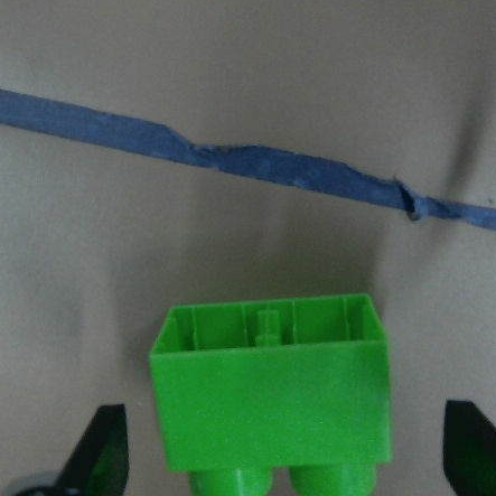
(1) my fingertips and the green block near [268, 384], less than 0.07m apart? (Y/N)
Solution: Y
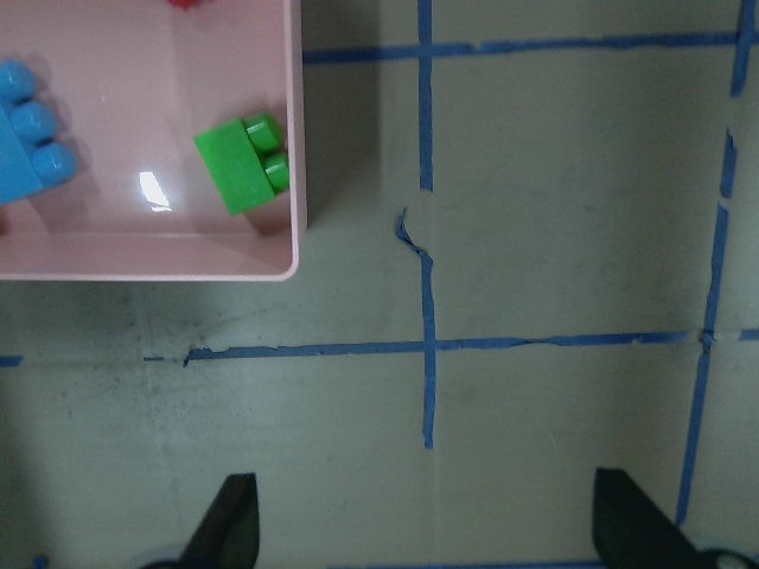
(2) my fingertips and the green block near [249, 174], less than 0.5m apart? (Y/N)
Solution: Y
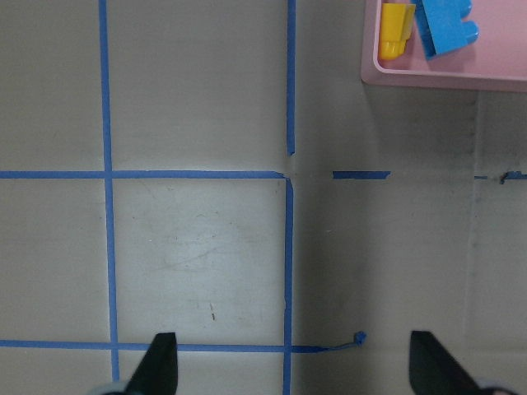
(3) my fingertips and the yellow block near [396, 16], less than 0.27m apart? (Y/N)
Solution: N
